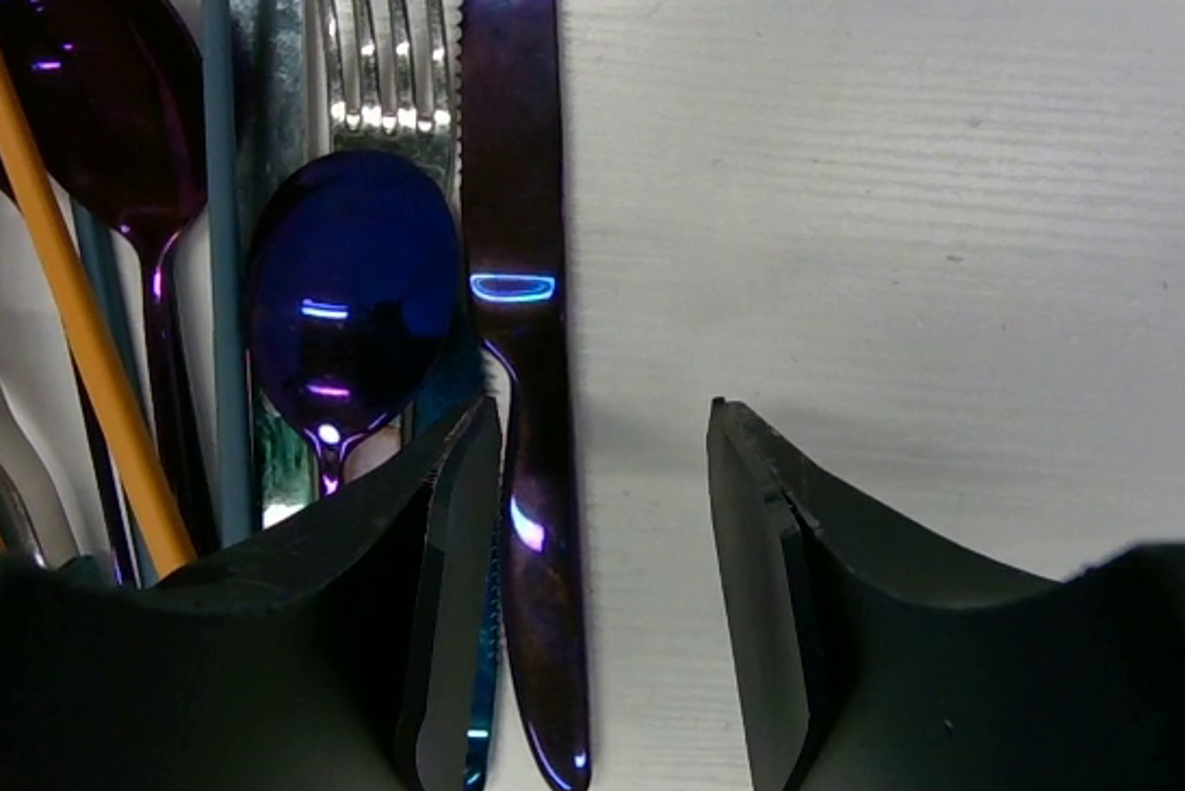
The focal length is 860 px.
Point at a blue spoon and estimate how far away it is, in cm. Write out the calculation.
Position in the image: (349, 282)
Edges: (264, 392), (436, 184)
Apparent size = √((436 − 264)² + (392 − 184)²) = 270 px
Physical size ≈ 5.0 cm
Depth = focal length × physical size / apparent size = 860 × 5.0 / 270 = 15.9 cm
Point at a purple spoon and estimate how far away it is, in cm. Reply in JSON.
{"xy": [89, 87], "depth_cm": 14.5}
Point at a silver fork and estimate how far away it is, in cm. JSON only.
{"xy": [410, 118], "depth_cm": 16.2}
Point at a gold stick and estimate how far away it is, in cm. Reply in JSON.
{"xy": [44, 217], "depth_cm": 14.7}
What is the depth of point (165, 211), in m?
0.158
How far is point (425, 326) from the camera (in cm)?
15.8
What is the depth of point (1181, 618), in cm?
3.3
